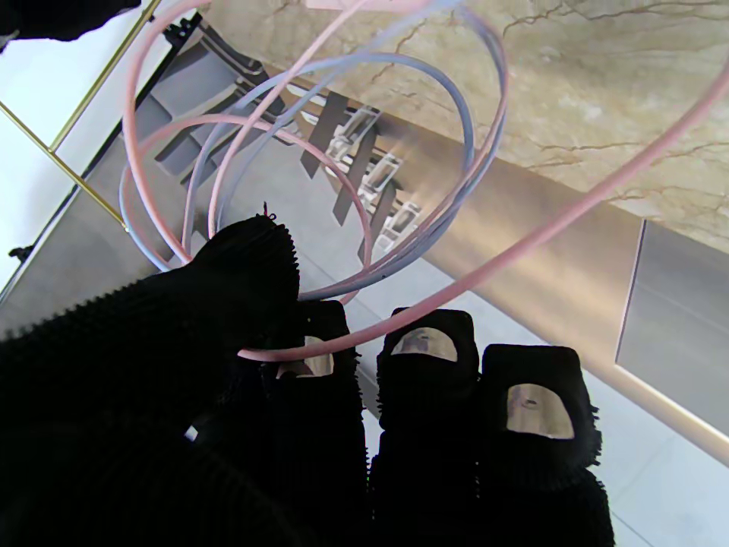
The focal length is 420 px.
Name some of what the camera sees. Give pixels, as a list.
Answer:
- coiled earphone cable (345, 175)

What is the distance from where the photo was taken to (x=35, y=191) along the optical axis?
1.057 m

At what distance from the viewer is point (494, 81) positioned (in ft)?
1.141

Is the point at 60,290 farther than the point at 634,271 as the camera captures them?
Yes

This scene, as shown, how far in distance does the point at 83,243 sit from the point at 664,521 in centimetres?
98.5

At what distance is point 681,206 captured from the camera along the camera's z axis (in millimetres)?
330

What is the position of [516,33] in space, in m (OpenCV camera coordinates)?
(0.100, -0.159, 0.289)

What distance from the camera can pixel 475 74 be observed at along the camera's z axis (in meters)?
0.356

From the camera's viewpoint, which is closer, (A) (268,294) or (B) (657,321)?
(A) (268,294)

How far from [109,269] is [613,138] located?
876 mm

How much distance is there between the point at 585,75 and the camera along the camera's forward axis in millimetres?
279

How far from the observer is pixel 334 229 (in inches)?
22.83

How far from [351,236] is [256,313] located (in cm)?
48.4

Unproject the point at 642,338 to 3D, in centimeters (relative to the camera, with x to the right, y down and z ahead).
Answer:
(24.5, 5.8, 38.4)

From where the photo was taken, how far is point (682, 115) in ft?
0.844

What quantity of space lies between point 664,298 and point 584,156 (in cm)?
14.8

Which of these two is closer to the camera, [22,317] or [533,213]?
[533,213]

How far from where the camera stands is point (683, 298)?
0.379 meters
